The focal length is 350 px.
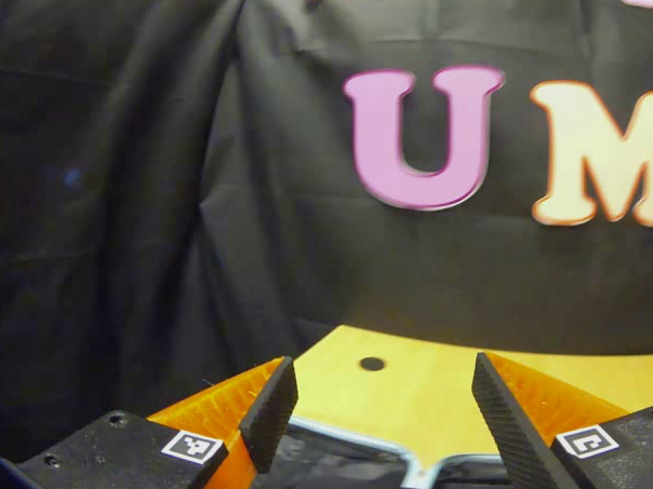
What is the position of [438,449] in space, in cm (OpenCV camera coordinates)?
(13.7, 32.9, 38.3)

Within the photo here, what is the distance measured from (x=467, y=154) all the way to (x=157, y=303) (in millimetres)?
798

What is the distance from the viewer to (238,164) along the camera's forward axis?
871mm

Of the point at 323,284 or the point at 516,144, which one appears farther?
the point at 323,284

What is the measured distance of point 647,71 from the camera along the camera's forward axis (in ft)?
1.107

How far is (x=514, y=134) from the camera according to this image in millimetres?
534

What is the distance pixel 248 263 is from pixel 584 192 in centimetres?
81.4

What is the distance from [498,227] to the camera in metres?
0.612

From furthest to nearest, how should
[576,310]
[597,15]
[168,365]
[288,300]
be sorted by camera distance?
[288,300]
[168,365]
[576,310]
[597,15]

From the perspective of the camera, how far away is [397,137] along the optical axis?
649 mm

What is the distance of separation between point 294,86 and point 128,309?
2.334 ft

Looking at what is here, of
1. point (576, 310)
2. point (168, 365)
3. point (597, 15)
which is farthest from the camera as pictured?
point (168, 365)

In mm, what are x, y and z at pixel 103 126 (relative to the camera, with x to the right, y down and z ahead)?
(-502, -268, 600)

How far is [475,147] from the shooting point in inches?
22.72

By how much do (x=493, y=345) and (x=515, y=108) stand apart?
23.03 inches

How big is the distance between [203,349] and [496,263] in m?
0.771

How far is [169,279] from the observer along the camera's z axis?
31.70 inches

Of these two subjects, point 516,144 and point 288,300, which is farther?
point 288,300

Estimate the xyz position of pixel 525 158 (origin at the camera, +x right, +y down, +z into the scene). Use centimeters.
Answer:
(36.3, -17.7, 54.0)

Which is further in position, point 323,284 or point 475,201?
point 323,284

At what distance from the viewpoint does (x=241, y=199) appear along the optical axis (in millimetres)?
883

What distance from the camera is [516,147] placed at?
0.540m

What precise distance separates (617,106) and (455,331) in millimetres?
647
